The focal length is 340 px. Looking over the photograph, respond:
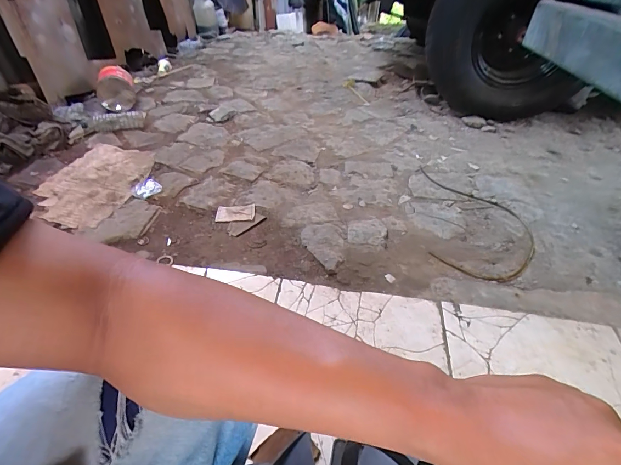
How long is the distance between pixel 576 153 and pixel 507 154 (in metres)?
0.237

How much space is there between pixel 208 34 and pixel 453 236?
1.838 m

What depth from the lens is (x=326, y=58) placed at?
168.4cm

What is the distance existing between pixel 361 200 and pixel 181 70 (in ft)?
3.960

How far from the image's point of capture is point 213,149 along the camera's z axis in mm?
1248

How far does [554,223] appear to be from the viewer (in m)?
0.965

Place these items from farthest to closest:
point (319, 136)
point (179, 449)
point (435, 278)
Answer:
point (319, 136)
point (435, 278)
point (179, 449)

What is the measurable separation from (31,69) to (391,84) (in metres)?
1.372

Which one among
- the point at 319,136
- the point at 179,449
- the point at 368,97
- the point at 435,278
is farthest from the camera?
the point at 368,97

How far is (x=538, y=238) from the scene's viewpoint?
3.067 feet

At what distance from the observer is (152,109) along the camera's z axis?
1354 millimetres

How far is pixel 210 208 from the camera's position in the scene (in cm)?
103.6

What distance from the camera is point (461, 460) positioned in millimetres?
174

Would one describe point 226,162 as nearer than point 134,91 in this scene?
Yes

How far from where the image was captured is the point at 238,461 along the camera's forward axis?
14.50 inches

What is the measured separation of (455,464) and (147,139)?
134.2cm

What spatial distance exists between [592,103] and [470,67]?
2.340 ft

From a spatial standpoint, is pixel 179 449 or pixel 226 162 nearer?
pixel 179 449

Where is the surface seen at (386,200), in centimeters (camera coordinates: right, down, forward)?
(24.4, -10.1, 107.9)

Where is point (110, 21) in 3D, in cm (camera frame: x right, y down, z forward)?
(-88.6, -93.7, 148.8)

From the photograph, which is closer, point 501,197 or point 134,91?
point 501,197

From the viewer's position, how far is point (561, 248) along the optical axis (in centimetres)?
89.8

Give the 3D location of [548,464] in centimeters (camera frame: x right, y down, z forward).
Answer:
(11.2, 10.9, 15.8)
